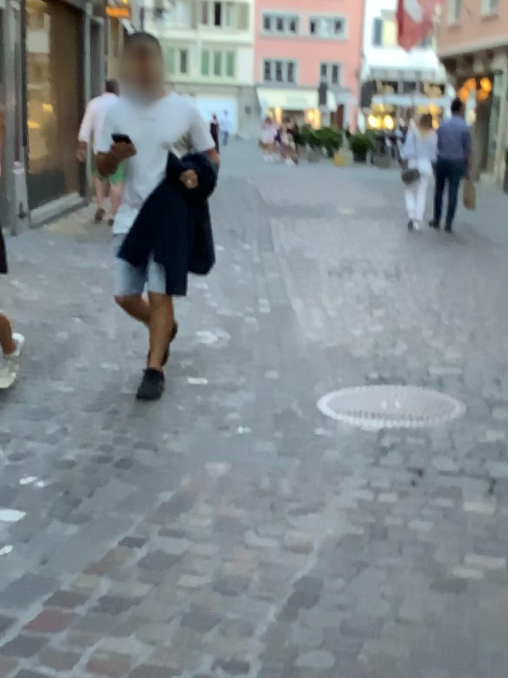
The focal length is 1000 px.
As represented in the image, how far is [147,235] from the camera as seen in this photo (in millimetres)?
4623

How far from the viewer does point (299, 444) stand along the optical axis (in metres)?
4.17

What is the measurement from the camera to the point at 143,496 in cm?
354

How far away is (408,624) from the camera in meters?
2.63

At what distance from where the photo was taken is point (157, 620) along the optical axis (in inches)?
104

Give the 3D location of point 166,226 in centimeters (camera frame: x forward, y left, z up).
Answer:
(457, 40, 51)

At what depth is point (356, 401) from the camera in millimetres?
4815

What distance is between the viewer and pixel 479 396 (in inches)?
195

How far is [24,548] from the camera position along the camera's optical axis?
10.2 feet

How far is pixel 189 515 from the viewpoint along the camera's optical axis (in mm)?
3382
